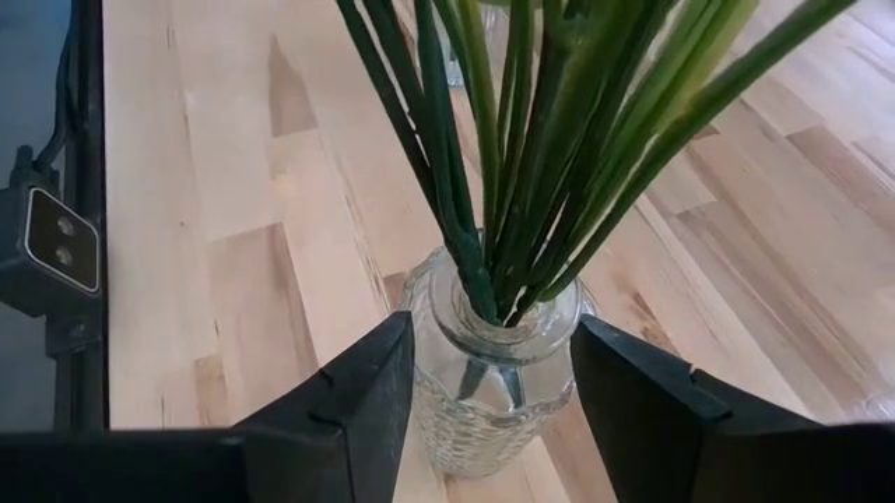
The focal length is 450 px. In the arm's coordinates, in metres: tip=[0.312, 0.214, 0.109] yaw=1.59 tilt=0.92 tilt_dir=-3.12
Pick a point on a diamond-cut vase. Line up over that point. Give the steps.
Diamond-cut vase: at (484, 370)
Spot straight below the gripper: (500, 328)
Gap right in the image ≈ -0.004 m
Gap up in the image ≈ -0.008 m
Image right, in the arm's axes = (cos(yaw), sin(yaw)) = (cos(1.59), sin(1.59)) = (-0.019, 1.000)
Image up, in the arm's axes = (-sin(yaw), cos(yaw)) = (-1.000, -0.019)
Move = gap right × image right + gap up × image up = -0.004 × (-0.019, 1.000) + (-0.008) × (-1.000, -0.019) = (0.008, -0.004) m
Target = tip + move = (0.312, 0.214) + (0.008, -0.004) = (0.320, 0.210) m
Distance to move = √(0.008² + (-0.004)²) = 0.009 m
Lined up before moving (within 0.02 m)? 0.009 < 0.02, so yes
